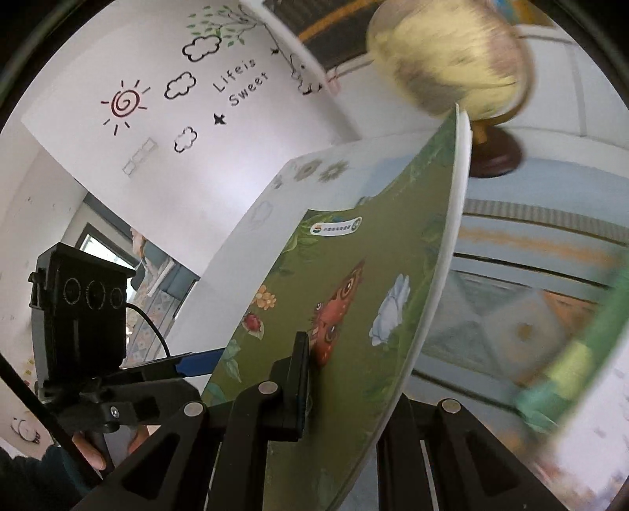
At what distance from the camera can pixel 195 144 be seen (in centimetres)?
115.4

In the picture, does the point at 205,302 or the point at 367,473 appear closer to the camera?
the point at 367,473

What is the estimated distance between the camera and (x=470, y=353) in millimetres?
164

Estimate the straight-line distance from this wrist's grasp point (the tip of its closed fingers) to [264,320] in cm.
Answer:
5.1

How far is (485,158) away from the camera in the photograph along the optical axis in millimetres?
234

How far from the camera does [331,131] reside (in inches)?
69.73

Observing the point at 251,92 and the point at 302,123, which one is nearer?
the point at 251,92

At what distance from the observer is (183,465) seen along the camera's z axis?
4.2 cm

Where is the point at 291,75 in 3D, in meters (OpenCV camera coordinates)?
(-0.200, -1.593, 1.407)

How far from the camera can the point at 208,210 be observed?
1.315 metres

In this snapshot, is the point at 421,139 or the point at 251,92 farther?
the point at 251,92

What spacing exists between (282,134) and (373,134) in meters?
1.321

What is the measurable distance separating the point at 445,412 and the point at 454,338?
14.0 centimetres

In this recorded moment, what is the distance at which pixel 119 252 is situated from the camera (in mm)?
3463

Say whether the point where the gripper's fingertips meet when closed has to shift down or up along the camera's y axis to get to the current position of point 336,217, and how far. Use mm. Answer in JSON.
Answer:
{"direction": "up", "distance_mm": 79}

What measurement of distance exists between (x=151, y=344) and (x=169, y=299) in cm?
36.2

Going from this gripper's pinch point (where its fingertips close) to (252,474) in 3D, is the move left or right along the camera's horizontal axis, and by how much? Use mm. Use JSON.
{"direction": "left", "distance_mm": 17}

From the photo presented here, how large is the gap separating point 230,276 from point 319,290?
394 mm

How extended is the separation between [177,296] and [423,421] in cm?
167.9

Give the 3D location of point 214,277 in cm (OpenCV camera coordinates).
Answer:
(-24.4, 0.0, 54.2)

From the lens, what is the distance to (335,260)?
146 millimetres

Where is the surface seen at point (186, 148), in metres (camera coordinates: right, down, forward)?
(-0.769, -0.762, 1.131)

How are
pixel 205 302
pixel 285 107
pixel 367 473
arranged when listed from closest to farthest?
1. pixel 367 473
2. pixel 205 302
3. pixel 285 107

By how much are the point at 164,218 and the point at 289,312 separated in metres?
1.369

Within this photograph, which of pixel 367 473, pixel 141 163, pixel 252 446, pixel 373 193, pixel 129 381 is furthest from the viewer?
pixel 141 163

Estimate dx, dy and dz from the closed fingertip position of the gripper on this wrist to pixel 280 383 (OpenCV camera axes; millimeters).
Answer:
(-15, 4, -44)

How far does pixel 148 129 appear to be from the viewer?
0.939 m
